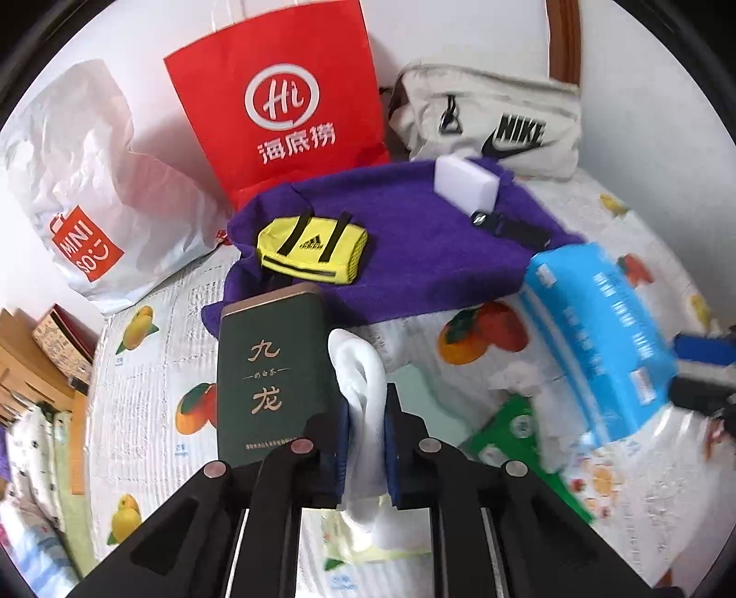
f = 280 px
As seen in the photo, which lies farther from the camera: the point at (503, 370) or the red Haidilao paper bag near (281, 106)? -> Probably the red Haidilao paper bag near (281, 106).
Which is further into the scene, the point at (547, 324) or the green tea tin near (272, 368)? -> the point at (547, 324)
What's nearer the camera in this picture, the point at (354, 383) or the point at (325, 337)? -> The point at (354, 383) is closest.
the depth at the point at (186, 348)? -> The camera is 25.3 cm from the point at (186, 348).
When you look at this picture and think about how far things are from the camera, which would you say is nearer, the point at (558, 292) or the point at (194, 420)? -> I'd say the point at (558, 292).
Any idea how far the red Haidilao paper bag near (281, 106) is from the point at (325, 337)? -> Approximately 27.5 cm.
